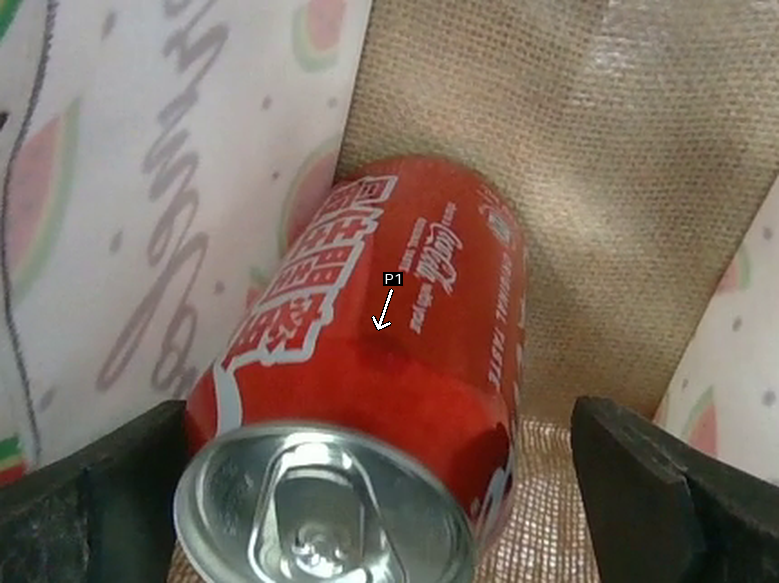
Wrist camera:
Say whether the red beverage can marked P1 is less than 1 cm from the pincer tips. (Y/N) N
